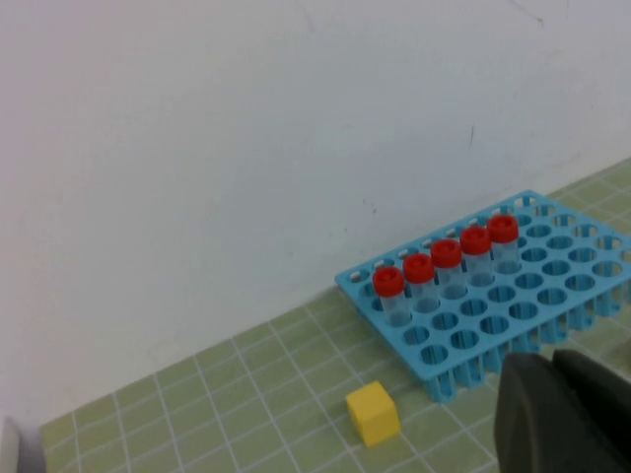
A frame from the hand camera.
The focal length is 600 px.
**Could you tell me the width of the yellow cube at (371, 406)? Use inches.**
1.6 inches

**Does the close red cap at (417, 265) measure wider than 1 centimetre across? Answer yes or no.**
yes

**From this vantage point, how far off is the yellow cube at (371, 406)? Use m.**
0.550 metres

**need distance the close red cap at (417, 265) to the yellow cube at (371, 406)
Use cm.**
14.3 centimetres

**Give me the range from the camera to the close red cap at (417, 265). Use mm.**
593 millimetres

